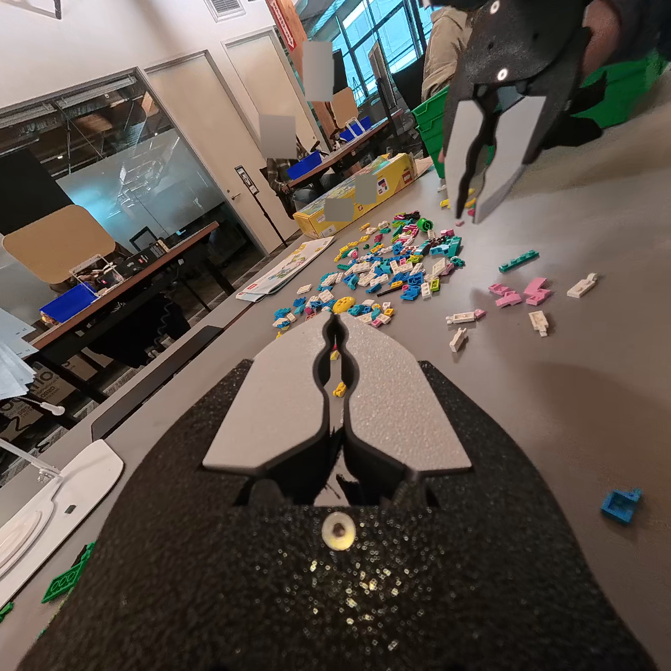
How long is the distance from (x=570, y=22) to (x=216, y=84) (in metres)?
4.978

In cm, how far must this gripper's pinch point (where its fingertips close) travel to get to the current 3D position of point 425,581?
11.1

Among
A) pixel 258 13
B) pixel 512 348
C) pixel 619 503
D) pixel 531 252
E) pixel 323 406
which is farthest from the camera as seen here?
pixel 258 13

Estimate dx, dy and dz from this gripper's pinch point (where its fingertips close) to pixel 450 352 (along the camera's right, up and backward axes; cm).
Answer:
(8.8, -2.3, -7.3)

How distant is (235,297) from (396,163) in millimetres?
465

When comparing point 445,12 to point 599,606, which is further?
point 445,12

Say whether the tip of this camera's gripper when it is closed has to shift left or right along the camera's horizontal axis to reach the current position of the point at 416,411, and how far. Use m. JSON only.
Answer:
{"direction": "right", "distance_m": 0.022}

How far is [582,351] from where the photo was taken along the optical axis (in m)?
0.169

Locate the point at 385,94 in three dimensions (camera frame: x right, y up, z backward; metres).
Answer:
(0.304, 1.450, -1.697)

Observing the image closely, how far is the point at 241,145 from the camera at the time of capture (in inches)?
156.81

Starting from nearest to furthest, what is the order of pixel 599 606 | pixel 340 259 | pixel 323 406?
pixel 599 606, pixel 323 406, pixel 340 259

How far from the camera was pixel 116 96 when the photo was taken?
307.6cm

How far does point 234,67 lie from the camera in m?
3.786

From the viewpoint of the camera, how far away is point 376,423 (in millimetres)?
74

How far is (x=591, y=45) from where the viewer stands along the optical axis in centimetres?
19.7

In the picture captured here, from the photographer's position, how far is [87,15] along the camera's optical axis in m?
2.802

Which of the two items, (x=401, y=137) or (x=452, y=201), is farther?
(x=401, y=137)

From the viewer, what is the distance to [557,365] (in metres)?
0.170

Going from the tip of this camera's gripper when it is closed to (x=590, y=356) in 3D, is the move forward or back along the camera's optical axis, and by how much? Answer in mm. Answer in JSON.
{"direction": "forward", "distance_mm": 20}

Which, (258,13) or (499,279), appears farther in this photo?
(258,13)

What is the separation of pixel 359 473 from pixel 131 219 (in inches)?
164.69

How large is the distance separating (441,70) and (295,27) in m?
2.329

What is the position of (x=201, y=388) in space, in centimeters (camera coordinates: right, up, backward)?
(-18.1, -7.2, -38.1)

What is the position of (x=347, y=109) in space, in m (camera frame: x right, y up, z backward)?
(0.110, 2.009, -2.503)

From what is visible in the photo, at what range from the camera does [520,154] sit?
21.7 cm

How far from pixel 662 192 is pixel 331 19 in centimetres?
651.0

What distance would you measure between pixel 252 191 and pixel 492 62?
11.162 ft
